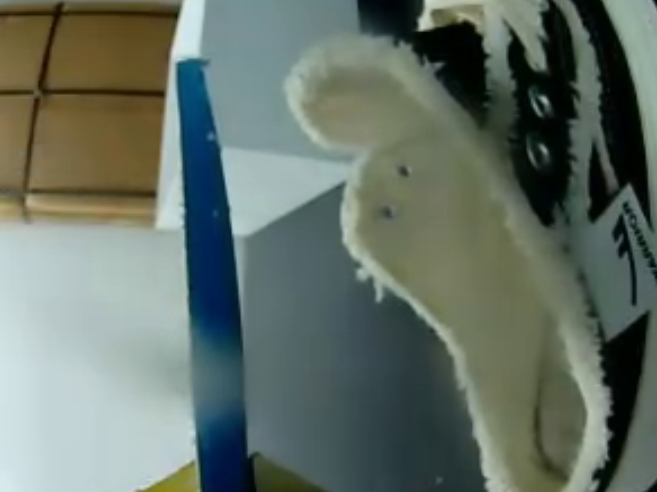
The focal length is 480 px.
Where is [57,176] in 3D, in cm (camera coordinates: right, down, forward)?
(-81.7, -23.2, 128.7)

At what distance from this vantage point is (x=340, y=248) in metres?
0.42

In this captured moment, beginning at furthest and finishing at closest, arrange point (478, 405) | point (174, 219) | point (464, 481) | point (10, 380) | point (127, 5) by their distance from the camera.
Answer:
1. point (127, 5)
2. point (10, 380)
3. point (174, 219)
4. point (464, 481)
5. point (478, 405)

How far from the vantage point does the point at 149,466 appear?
1.37 m

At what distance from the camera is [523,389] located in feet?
0.55

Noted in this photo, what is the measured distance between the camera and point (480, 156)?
0.340 ft

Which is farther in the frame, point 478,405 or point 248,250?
point 248,250

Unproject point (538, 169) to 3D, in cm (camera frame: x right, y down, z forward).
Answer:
(5.3, -2.0, 11.0)

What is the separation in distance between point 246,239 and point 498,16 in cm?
63.0

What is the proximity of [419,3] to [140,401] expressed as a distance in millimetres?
1434

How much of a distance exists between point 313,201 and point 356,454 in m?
0.25

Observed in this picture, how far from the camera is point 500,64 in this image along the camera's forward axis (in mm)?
117

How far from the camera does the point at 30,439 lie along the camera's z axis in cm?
122.4

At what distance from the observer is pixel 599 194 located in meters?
0.12

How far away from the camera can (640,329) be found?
0.12 m

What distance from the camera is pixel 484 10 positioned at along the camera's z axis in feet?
0.43

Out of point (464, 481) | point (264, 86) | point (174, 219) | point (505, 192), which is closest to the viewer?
point (505, 192)

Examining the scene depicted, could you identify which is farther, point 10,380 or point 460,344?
point 10,380

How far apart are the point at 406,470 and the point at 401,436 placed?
0.02 meters

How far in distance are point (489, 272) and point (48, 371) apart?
1.51m

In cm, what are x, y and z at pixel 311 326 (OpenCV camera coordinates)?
(-1.6, 8.0, 46.9)

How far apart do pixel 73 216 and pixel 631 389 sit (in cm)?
149.2

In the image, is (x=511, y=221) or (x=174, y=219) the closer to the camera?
(x=511, y=221)
